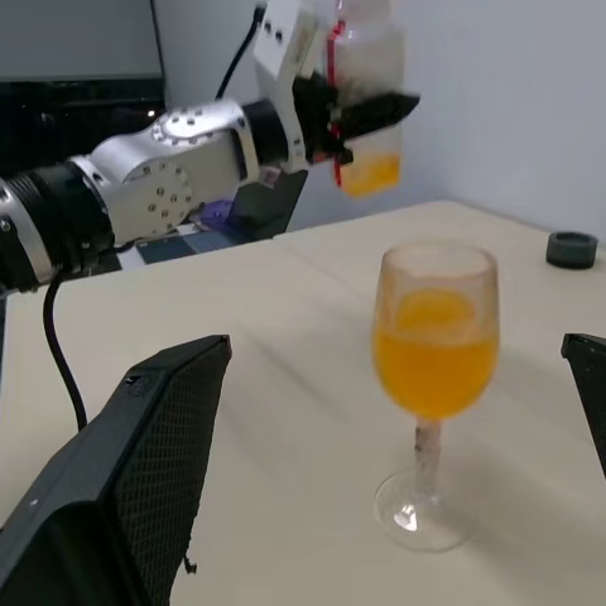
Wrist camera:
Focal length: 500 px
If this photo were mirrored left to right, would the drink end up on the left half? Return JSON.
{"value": "yes"}
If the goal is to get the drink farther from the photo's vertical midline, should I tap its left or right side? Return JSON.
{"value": "left"}
